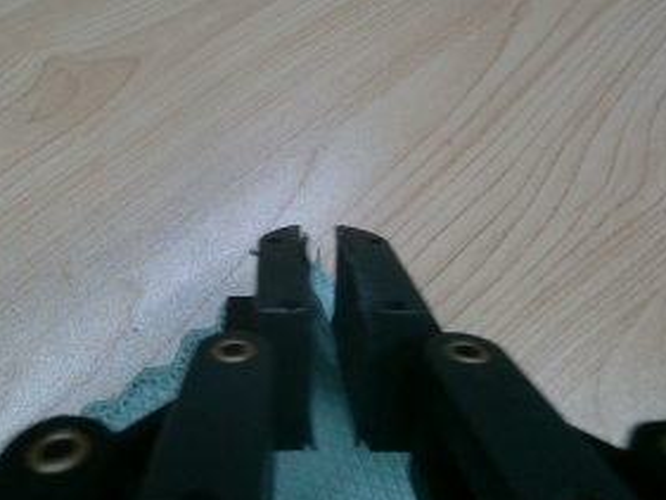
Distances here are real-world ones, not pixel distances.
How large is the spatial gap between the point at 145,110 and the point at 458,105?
100 millimetres

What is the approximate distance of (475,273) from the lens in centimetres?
14.5

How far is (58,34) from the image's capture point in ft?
0.51

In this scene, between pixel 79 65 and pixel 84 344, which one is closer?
pixel 84 344

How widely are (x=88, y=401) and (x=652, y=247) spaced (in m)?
0.16

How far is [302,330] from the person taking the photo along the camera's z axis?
3.11 inches

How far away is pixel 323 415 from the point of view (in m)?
0.10

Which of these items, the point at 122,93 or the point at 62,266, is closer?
the point at 62,266

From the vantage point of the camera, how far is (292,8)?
0.590 ft

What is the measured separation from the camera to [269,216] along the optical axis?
140 mm

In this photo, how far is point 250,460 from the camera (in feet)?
0.18

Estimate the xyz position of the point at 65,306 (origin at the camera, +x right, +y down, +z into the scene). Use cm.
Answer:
(-6.5, 1.4, 11.8)

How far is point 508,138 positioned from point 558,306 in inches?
2.22

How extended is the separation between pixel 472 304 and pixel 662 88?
0.393 feet

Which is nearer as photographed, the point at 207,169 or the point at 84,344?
the point at 84,344

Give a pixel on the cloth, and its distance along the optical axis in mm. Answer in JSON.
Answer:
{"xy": [328, 486], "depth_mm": 91}

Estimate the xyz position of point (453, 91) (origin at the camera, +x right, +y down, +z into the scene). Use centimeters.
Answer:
(3.9, -5.3, 17.6)

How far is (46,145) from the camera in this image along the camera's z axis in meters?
0.14
